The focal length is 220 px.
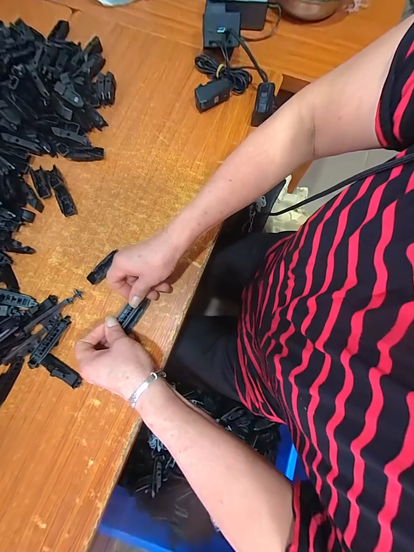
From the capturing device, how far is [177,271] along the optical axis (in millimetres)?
379

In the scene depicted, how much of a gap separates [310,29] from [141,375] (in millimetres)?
760

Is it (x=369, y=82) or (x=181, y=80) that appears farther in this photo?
(x=181, y=80)

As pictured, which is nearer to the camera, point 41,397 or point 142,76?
point 41,397

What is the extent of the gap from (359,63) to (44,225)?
48.0 centimetres

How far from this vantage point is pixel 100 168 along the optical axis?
1.388ft

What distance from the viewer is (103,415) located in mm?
332

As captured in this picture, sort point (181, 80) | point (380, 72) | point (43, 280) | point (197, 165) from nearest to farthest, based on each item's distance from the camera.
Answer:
point (380, 72) < point (43, 280) < point (197, 165) < point (181, 80)

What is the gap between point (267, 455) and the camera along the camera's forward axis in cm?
57.7

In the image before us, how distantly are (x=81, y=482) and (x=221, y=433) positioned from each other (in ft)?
0.750

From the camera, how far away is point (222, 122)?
1.464 feet

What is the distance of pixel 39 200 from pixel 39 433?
373mm

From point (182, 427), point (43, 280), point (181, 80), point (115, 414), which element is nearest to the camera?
point (182, 427)

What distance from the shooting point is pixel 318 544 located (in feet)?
0.607

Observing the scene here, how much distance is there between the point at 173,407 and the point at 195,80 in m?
0.587

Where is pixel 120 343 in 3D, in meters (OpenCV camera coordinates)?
(-0.108, 0.084, 0.281)

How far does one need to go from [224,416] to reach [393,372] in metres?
0.582

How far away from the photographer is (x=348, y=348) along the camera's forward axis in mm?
184

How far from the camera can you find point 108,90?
0.434 m

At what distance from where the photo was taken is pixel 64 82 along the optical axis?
410 mm

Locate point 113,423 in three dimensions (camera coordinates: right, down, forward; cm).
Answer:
(-13.7, 21.7, 33.0)

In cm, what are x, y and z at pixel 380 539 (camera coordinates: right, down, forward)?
(10.4, 15.8, 13.4)

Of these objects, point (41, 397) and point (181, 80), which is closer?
point (41, 397)
